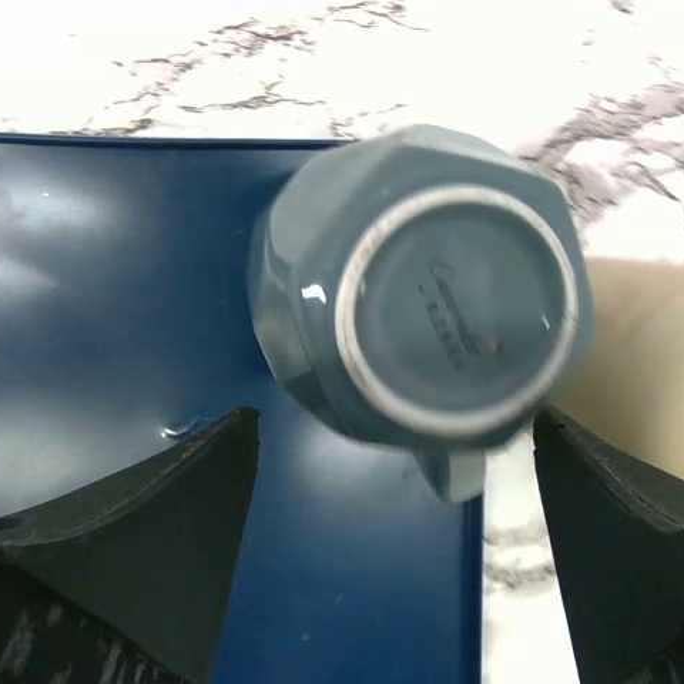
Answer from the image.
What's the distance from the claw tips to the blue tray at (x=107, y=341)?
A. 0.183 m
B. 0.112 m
B
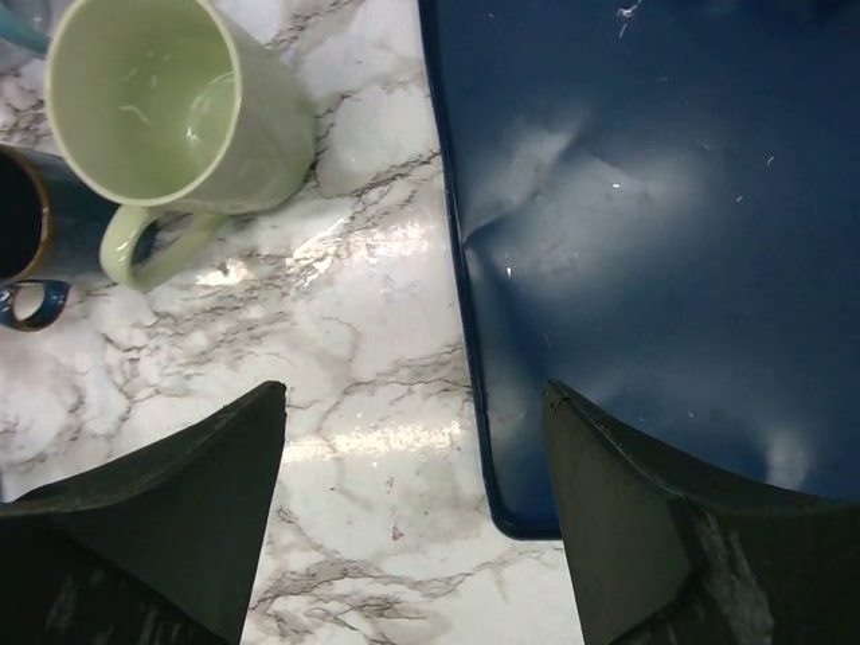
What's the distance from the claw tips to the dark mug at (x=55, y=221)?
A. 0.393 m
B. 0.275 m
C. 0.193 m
C
